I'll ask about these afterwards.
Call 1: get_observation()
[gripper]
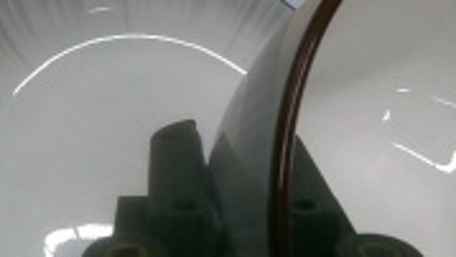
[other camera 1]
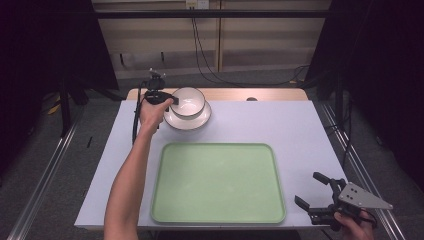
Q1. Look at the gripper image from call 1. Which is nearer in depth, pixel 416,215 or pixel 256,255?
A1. I'd say pixel 256,255.

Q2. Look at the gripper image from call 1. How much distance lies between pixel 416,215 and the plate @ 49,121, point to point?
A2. That's roughly 129 millimeters.

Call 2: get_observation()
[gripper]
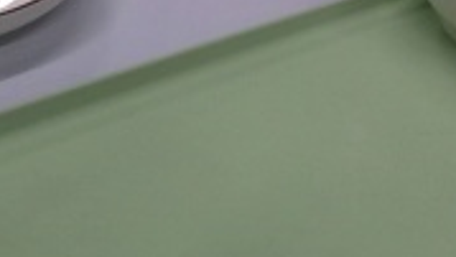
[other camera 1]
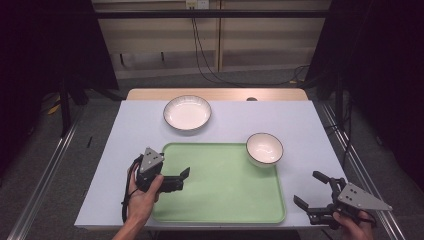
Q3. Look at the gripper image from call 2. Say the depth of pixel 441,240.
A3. The camera is 226 millimeters from pixel 441,240.

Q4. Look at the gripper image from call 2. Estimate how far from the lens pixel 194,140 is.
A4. It's 240 millimeters away.

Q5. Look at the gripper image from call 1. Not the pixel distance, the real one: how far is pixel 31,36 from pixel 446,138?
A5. They're about 146 millimeters apart.

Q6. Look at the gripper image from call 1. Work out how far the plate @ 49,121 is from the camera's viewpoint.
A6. It's roughly 201 millimeters from the lens.

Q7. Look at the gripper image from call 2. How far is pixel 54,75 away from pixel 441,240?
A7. Just about 184 millimeters.

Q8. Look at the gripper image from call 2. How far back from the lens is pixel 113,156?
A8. It's roughly 226 millimeters from the lens.

